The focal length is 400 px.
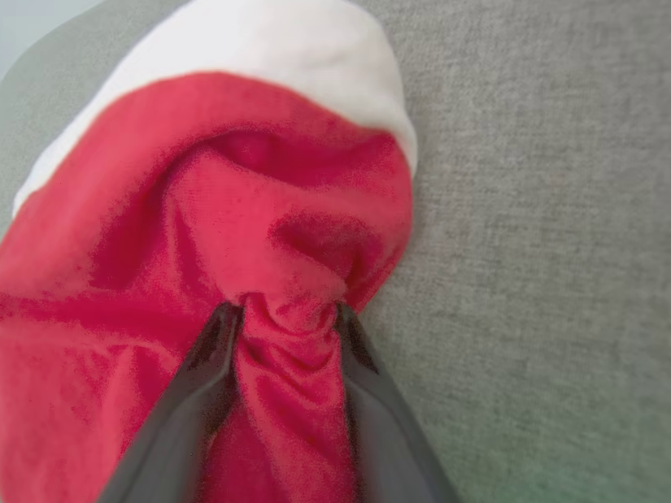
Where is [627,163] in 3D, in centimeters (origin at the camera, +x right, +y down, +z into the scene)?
(5.7, -1.7, 8.6)

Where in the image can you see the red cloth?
[224, 232]

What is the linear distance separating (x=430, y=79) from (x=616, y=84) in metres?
0.04

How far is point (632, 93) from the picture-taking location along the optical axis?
0.09 metres

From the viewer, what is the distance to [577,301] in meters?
0.08

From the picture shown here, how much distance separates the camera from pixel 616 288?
0.261 feet

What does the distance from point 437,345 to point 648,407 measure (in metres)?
0.04

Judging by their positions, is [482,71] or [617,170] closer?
[617,170]

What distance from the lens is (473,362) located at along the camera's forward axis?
88 mm

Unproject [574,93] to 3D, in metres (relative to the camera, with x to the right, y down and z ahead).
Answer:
(0.052, -0.034, 0.096)

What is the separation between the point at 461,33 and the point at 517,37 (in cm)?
1.6

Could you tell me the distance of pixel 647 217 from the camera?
8.1 centimetres

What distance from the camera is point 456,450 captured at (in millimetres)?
85

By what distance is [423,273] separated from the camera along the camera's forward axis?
100mm

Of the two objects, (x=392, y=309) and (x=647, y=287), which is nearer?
(x=647, y=287)

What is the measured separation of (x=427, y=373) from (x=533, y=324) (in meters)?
0.02

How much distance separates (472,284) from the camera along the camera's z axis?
9.3cm

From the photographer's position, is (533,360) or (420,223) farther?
(420,223)
